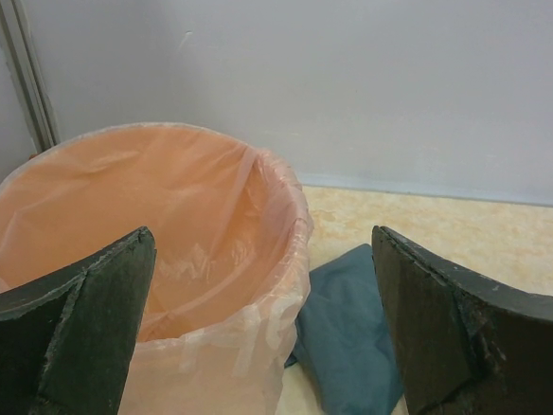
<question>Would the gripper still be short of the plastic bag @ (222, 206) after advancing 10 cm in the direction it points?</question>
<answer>yes</answer>
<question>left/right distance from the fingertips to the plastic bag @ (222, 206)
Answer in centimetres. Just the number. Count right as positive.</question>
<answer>-4.4</answer>
